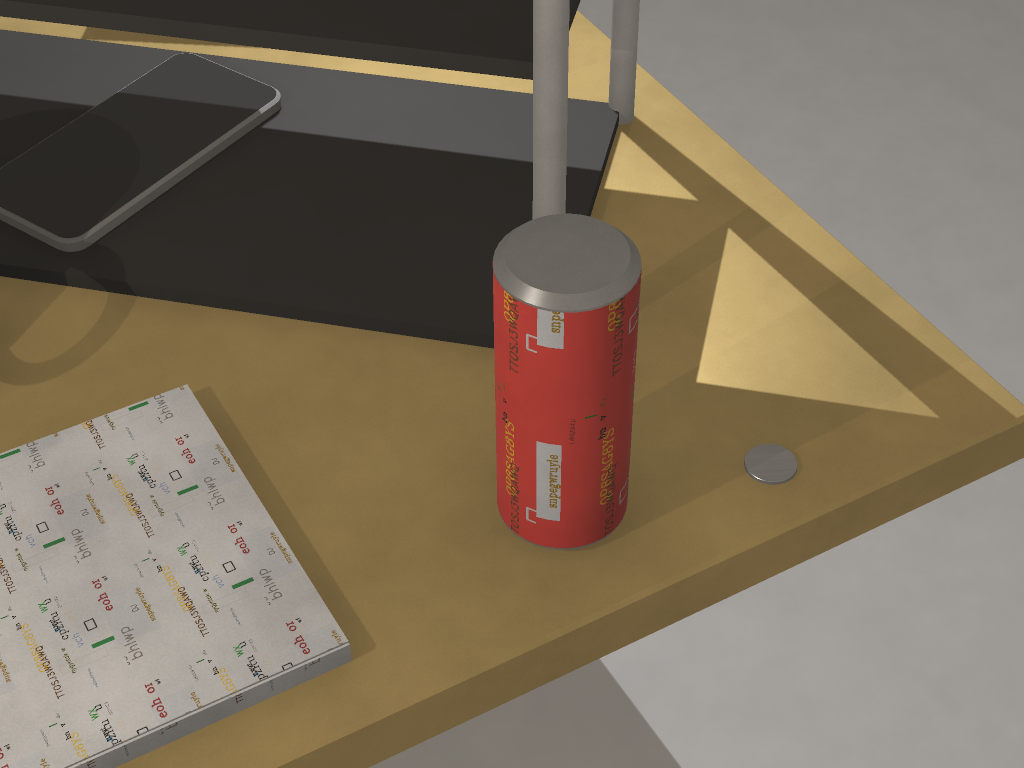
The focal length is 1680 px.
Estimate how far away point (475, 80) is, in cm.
91.4
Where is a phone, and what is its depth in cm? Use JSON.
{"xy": [130, 150], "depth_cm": 84.1}
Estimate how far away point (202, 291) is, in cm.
77.5
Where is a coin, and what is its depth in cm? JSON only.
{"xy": [770, 464], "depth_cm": 70.1}
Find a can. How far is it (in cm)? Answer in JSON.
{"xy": [564, 377], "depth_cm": 60.1}
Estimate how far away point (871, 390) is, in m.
0.736
